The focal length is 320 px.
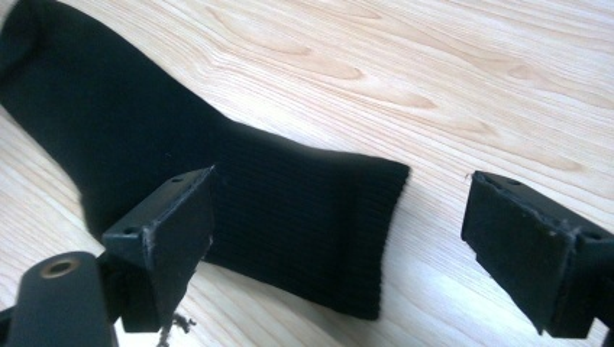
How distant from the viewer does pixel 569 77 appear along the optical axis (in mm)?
207

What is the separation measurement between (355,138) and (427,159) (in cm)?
4.2

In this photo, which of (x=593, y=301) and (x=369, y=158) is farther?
(x=369, y=158)

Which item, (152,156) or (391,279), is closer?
(391,279)

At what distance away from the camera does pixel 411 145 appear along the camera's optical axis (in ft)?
0.596

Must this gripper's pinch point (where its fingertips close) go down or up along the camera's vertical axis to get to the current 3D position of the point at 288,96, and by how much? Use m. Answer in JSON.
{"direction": "up", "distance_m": 0.056}

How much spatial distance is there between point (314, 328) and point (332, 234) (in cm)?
4.1

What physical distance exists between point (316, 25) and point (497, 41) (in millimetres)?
132

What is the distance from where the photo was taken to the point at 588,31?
0.756 feet

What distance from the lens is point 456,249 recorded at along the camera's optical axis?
0.151 m

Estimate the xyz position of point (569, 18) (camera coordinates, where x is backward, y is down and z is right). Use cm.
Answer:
(-23.8, -11.8, 20.0)

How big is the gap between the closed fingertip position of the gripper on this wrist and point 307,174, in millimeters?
50

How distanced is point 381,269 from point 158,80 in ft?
0.579

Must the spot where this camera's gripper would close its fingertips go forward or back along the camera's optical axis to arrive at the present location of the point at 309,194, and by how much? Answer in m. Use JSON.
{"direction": "forward", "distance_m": 0.041}

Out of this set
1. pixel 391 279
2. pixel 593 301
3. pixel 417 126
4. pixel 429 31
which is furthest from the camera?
pixel 429 31

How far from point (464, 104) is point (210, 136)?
0.510ft

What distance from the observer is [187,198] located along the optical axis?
8.1cm

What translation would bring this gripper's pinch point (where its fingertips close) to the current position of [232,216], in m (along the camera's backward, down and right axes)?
(-0.035, 0.014, -0.044)

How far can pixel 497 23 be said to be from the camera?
9.29 inches

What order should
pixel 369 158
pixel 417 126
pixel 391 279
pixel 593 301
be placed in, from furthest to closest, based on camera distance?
pixel 417 126
pixel 369 158
pixel 391 279
pixel 593 301

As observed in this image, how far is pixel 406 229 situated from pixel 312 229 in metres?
0.048

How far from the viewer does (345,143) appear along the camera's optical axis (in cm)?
18.2

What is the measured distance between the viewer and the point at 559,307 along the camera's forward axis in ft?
0.212

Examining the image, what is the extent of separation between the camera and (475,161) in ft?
0.576

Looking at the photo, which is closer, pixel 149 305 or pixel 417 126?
pixel 149 305

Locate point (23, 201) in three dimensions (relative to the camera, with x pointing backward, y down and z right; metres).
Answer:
(-0.167, 0.015, -0.151)

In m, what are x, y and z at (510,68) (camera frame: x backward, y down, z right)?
(-0.212, -0.071, 0.138)
